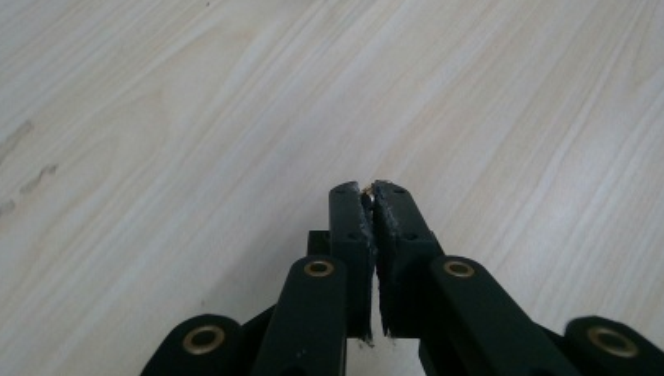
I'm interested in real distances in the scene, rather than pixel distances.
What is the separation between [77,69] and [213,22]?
7.1cm

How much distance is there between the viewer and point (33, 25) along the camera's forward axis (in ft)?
0.609

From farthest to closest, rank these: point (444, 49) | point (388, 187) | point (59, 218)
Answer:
point (444, 49) > point (59, 218) > point (388, 187)

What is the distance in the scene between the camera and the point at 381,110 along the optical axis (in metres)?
0.170

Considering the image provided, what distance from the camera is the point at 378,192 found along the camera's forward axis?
0.349 feet

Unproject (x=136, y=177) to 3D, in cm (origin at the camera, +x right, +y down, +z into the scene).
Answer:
(-8.9, -0.5, 16.1)

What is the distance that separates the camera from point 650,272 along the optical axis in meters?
0.147

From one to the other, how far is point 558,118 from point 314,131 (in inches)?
4.58

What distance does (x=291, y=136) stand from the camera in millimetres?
166

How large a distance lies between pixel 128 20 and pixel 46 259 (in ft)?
0.407

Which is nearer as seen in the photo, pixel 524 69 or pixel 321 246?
pixel 321 246

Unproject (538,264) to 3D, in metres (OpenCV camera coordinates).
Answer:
(0.088, 0.032, 0.149)

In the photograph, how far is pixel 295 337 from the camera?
0.055 m

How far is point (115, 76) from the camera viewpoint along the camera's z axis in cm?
17.6

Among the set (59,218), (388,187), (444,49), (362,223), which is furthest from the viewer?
(444,49)

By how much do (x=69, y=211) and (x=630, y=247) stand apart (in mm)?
245

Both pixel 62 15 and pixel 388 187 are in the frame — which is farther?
pixel 62 15

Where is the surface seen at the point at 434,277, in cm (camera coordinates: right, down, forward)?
(2.1, 1.8, 7.1)

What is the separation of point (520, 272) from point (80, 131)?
209 millimetres

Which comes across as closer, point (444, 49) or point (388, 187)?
point (388, 187)

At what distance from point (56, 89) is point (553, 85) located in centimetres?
24.4

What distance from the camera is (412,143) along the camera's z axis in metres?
0.165

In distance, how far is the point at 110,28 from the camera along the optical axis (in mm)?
184
